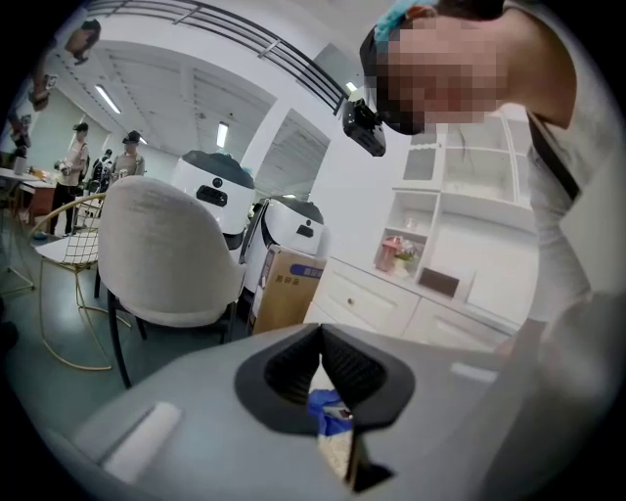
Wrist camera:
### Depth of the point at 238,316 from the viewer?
About 1038 mm.

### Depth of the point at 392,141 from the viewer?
About 1156 mm.

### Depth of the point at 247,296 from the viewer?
About 1048 mm.

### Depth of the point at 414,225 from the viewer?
About 775 mm.

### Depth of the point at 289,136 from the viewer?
About 2306 mm.

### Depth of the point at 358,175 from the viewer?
About 1399 mm.

